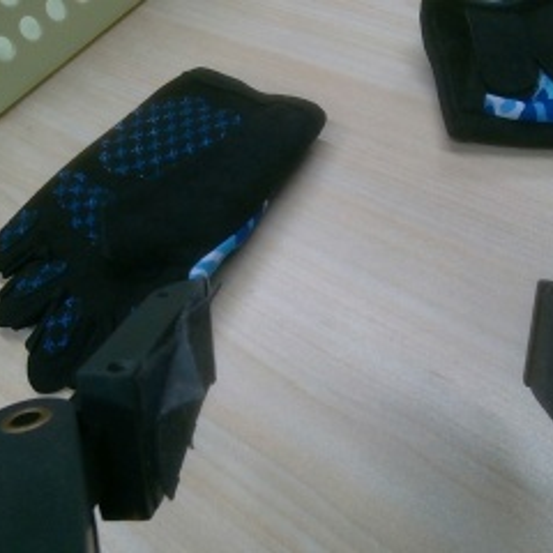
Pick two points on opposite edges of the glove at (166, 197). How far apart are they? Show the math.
Actual size ≈ 12.6 cm
Opposite edges: (5, 326), (294, 96)
Size in pixels = √((294 − 5)² + (326 − 96)²) = 369 px
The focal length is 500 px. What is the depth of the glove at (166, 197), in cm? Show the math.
Distance from the camera = focal length × actual size / size in pixels = 500 × 12.6 / 369 = 17.1 cm
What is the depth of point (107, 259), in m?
0.157
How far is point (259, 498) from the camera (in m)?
0.127
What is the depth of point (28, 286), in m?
0.159
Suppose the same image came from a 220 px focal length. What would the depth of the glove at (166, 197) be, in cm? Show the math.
Distance from the camera = focal length × actual size / size in pixels = 220 × 12.6 / 369 = 7.5 cm
